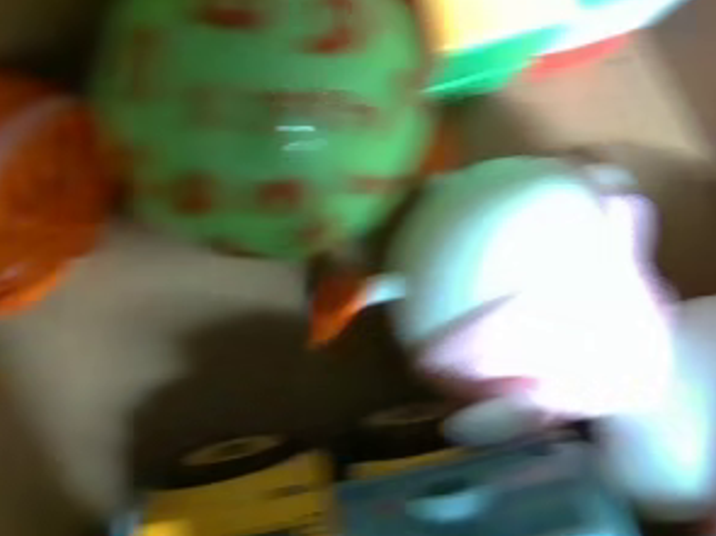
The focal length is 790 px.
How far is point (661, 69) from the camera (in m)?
0.188
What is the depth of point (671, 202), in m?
0.194
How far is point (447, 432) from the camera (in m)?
0.157
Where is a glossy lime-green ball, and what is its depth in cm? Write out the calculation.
Position in the image: (258, 78)
Opposite edges: (114, 140), (416, 34)
Size in the image = √((416 − 114)² + (140 − 34)²) = 320 px
Physical size ≈ 5.8 cm
Depth = focal length × physical size / size in the image = 790 × 5.8 / 320 = 14.3 cm
